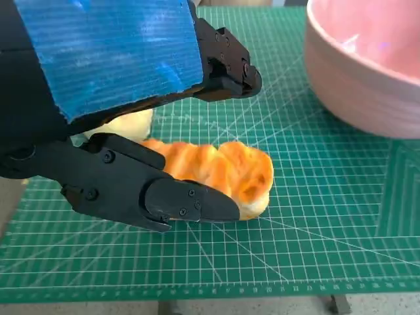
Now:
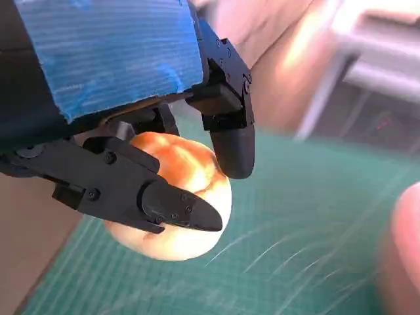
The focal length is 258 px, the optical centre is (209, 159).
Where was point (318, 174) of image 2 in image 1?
[262, 33]
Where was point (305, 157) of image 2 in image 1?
[249, 23]
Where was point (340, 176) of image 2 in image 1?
[281, 31]
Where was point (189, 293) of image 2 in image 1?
[162, 121]
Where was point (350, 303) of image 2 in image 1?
[290, 106]
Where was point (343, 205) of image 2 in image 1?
[284, 50]
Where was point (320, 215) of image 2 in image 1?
[264, 59]
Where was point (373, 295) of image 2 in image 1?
[307, 99]
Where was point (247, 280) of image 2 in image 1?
[207, 107]
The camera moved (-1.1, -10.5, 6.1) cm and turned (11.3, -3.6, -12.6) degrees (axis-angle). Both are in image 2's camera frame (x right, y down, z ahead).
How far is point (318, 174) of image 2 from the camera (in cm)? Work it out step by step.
Match in image 1: (262, 33)
Lens distortion: small
With the camera's turn undone = (262, 33) rotated by (-11.3, 3.6, 12.6) degrees = (295, 104)
Shift in y = 104 − 174 = -70 px
Pixels from centre = 104 − 159 = -55 px
Depth = (focal length × move down − pixels from centre × move ahead) / shift = (258 × (-10.5) − (-55) × 6.1) / (-70) = (-2709 − (-335.5)) / (-70) = -2373.5 / (-70) = 33.9 cm
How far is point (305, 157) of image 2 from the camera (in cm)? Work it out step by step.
Match in image 1: (249, 23)
Lens distortion: small
With the camera's turn undone = (249, 23) rotated by (-11.3, 3.6, 12.6) degrees = (284, 93)
Shift in y = 93 − 157 = -64 px
Pixels from centre = 93 − 159 = -66 px
Depth = (focal length × move down − pixels from centre × move ahead) / shift = (258 × (-10.5) − (-66) × 6.1) / (-64) = (-2709 − (-402.6)) / (-64) = -2306.4 / (-64) = 36.0 cm
